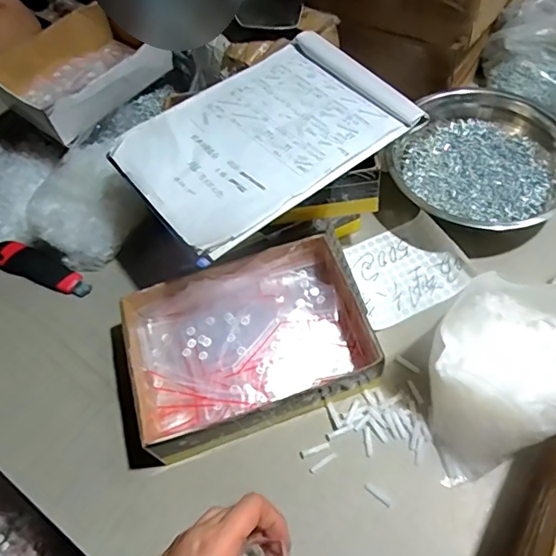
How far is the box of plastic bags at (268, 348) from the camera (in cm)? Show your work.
Edge pixels: (131, 388), (362, 299)
Actual size ≈ 28.1 cm
Size in the image = √((362 - 131)² + (388 - 299)²) = 248 px
Focal length ≈ 500 px
Depth = focal length · actual size / size in the image = 500 · 28.1 / 248 = 56.7 cm
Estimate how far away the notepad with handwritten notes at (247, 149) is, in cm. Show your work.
Edge pixels: (154, 212), (367, 68)
Actual size ≈ 30.1 cm
Size in the image = √((367 - 154)² + (212 - 68)²) = 257 px
Depth = focal length · actual size / size in the image = 500 · 30.1 / 257 = 58.6 cm
